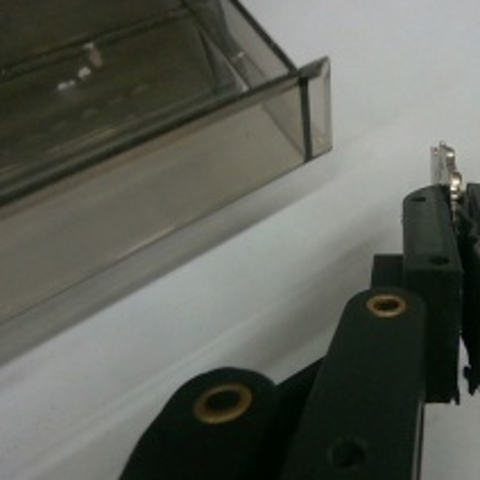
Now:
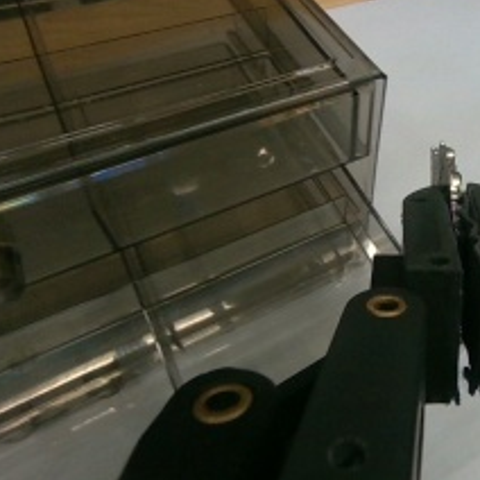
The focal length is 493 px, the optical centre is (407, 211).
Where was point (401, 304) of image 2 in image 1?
on the gripper
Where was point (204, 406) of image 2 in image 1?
on the gripper
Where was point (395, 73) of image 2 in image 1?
out of view
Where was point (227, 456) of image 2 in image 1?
on the gripper
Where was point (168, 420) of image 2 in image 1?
on the gripper
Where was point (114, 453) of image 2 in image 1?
out of view
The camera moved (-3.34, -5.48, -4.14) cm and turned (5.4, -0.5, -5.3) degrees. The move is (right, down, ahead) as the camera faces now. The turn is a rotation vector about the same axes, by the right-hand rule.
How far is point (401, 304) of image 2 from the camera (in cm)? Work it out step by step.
Same point in image 1: it moves with the camera, so can't triangulate
Depth ~ 7.3 cm
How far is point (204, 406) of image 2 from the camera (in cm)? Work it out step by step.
Same point in image 1: it moves with the camera, so can't triangulate
Depth ~ 6.0 cm
